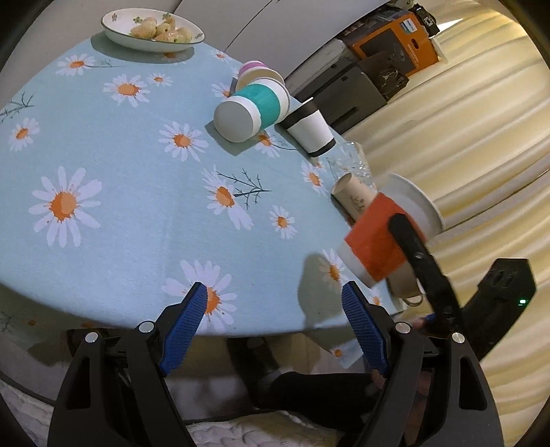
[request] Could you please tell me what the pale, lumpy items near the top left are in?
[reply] They are in a white bowl.
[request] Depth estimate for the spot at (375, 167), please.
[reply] 1145 mm.
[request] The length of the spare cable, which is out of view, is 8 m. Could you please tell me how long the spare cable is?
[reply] The spare cable is 8 m long.
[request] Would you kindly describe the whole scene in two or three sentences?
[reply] A light blue surface printed with white daisies holds a group of cups and a bowl of pale, lumpy items. A black gripper with blue fingertips reaches in from the bottom, and another black mechanical part is on the right near a white cup with an orange-red band. Pale, shiny draped fabric is visible on the right side.
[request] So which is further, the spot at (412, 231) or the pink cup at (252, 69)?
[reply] The pink cup at (252, 69).
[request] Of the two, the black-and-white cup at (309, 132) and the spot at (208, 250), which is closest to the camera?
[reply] The spot at (208, 250).
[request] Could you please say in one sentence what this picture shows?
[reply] A gripper with blue-tipped fingers is over a table with a daisy-patterned blue cover, where several cups and a bowl can be seen.
